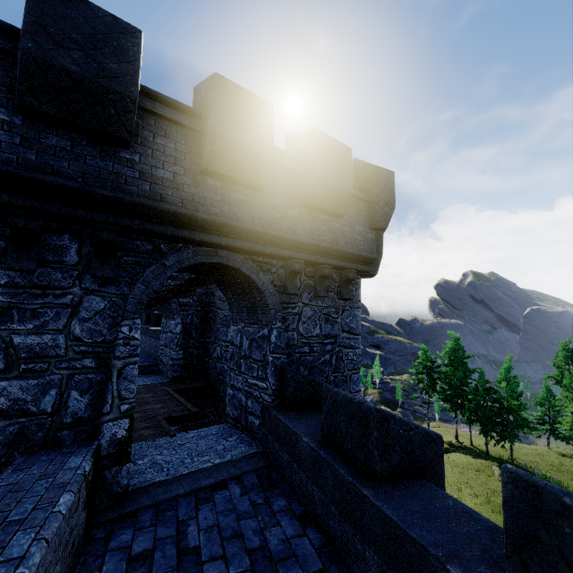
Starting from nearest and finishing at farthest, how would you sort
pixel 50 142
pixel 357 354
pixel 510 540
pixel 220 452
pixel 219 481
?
pixel 510 540
pixel 50 142
pixel 219 481
pixel 220 452
pixel 357 354

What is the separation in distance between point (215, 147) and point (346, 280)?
4879 mm

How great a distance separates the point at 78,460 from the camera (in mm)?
3963

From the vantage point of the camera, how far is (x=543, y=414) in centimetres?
4381

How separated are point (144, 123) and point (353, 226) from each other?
5530 millimetres

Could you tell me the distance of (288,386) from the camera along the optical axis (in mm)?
6219

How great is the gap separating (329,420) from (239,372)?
381 centimetres

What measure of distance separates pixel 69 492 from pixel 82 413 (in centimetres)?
157

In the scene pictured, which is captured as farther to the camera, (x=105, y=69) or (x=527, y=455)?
(x=527, y=455)

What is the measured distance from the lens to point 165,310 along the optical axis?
14.2 metres

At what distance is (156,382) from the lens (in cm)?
1262

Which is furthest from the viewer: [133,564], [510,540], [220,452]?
[220,452]

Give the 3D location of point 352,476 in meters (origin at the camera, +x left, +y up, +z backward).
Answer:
(-0.85, -2.45, -3.70)

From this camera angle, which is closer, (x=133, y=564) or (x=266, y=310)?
(x=133, y=564)

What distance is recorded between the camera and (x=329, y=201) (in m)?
7.15

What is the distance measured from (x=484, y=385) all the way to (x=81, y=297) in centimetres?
3860

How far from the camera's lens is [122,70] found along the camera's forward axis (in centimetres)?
434

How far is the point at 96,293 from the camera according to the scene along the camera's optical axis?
4793mm

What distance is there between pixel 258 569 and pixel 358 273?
700cm

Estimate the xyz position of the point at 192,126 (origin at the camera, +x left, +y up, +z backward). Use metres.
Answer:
(1.77, 3.02, -5.41)

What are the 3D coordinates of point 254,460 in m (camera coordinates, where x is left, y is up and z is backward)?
(0.67, -3.67, -6.04)

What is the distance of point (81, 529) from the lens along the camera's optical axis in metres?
3.66

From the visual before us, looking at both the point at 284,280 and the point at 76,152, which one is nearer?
the point at 76,152
